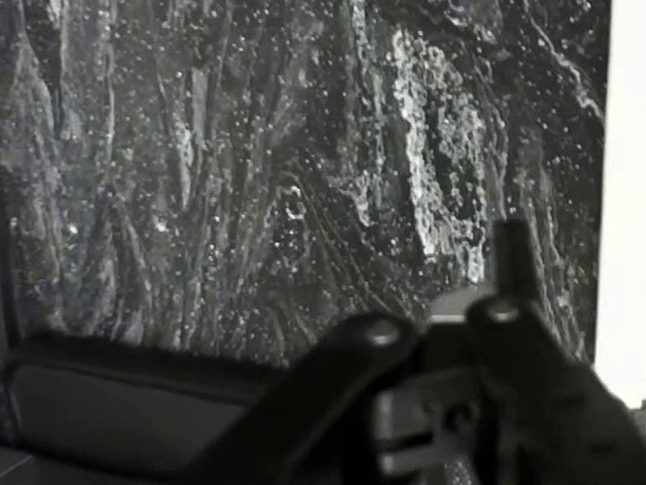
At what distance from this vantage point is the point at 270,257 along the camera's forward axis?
36.2cm

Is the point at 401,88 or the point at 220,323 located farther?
the point at 220,323

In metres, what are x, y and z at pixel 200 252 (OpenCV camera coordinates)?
(-0.055, 0.004, 0.390)

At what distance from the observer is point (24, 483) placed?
18.09 inches

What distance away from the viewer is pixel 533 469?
88mm

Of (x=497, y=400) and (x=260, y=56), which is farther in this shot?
(x=260, y=56)

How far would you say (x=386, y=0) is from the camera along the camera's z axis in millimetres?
284

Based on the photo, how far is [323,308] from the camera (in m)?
0.35

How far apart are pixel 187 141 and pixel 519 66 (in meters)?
0.17

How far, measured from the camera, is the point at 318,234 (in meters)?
0.34

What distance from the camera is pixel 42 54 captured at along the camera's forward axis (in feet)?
1.37

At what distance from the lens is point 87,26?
15.39 inches

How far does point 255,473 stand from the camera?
0.10m

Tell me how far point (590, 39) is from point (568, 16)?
0.034ft

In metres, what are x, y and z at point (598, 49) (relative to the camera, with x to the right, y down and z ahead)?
(0.086, -0.060, 0.238)

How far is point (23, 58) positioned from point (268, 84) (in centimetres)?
15.8

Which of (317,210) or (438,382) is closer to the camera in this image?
(438,382)

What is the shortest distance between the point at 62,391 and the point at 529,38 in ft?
1.07

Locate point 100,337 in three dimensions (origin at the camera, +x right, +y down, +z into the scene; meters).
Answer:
(-0.115, 0.049, 0.462)

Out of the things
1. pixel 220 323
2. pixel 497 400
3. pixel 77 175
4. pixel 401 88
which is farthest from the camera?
pixel 77 175

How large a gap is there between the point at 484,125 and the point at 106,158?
21.0cm

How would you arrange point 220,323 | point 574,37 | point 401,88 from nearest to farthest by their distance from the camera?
point 574,37
point 401,88
point 220,323
